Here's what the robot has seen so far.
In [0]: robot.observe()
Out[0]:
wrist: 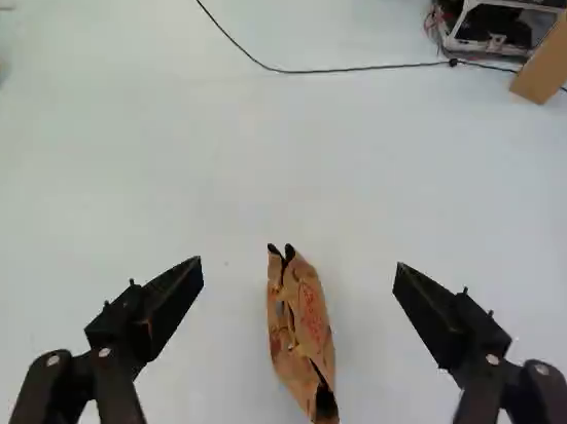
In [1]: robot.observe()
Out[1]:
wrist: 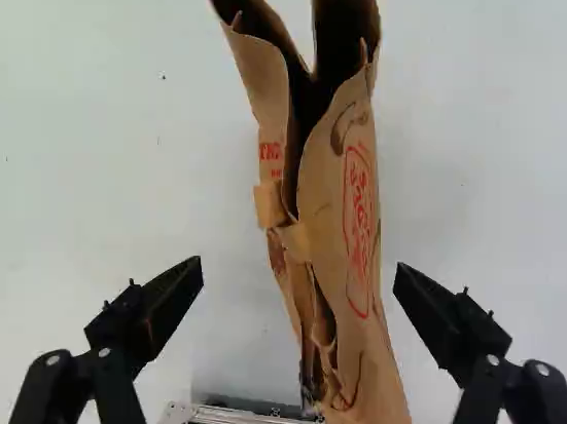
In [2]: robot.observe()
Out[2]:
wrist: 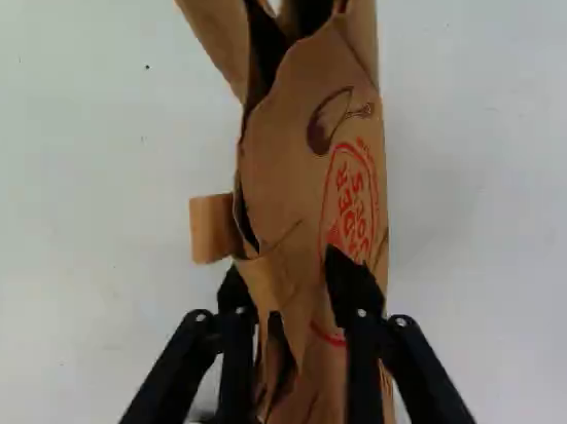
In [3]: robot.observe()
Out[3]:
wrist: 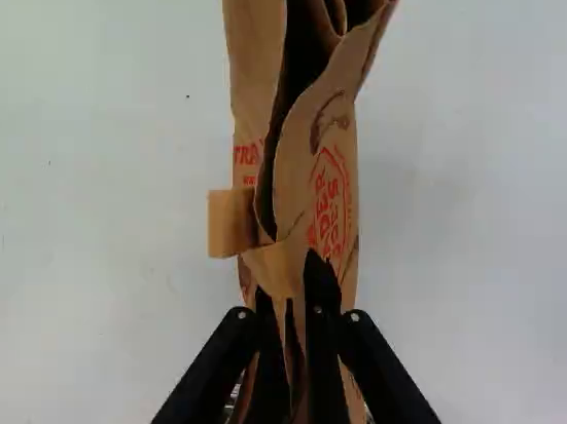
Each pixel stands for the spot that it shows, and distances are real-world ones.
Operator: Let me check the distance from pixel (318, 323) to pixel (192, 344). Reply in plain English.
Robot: It comes to 66 centimeters.
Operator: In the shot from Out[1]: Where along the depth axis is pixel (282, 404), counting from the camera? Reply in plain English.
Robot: Around 59 centimeters.
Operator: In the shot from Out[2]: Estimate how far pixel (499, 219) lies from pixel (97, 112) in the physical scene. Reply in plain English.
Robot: I'd say 72 centimeters.
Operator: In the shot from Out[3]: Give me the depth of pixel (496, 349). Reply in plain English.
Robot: Close to 61 centimeters.
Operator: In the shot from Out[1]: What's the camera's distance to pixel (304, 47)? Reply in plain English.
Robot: Roughly 41 centimeters from the viewpoint.
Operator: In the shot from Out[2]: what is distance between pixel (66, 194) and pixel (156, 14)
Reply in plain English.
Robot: About 34 centimeters apart.
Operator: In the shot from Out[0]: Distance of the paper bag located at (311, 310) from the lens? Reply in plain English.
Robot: The depth is 69 centimeters.
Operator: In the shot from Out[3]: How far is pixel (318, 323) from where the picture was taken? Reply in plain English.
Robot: It's 12 centimeters away.
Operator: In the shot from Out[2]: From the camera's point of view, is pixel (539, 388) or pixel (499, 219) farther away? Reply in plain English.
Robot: Pixel (539, 388) is the farther one.
